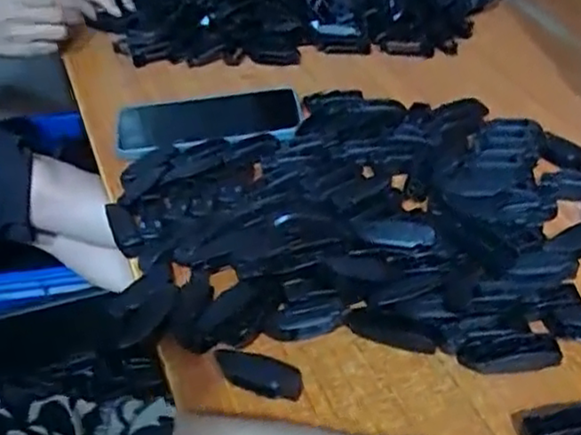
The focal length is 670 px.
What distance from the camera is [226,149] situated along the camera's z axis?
578 mm

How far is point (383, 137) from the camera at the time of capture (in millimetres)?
570

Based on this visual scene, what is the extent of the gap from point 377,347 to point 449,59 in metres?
0.389

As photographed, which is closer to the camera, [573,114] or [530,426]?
[530,426]

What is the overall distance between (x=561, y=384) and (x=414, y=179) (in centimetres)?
20.7

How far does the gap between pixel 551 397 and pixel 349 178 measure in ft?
0.766

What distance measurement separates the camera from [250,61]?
2.348ft

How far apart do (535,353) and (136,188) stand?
0.322 metres

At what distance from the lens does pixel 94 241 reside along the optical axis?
862 millimetres

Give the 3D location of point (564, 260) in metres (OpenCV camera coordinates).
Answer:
(0.189, 0.030, 0.453)

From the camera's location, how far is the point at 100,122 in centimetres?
80.4

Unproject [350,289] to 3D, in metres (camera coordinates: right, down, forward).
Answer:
(0.040, 0.048, 0.440)

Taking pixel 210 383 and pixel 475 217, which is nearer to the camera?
pixel 210 383

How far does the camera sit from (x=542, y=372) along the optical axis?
0.393 meters

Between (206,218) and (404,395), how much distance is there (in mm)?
204

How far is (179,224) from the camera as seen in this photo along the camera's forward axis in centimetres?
50.8

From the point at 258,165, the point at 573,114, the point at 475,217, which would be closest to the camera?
the point at 475,217

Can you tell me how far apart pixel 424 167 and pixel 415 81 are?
173 millimetres

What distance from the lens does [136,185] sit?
542 mm

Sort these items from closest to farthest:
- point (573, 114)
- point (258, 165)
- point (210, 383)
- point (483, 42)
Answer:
point (210, 383) < point (258, 165) < point (573, 114) < point (483, 42)

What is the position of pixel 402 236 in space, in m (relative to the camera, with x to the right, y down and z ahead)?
(0.079, 0.013, 0.466)

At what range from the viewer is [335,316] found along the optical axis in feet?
1.417

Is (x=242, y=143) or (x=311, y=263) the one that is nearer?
(x=311, y=263)
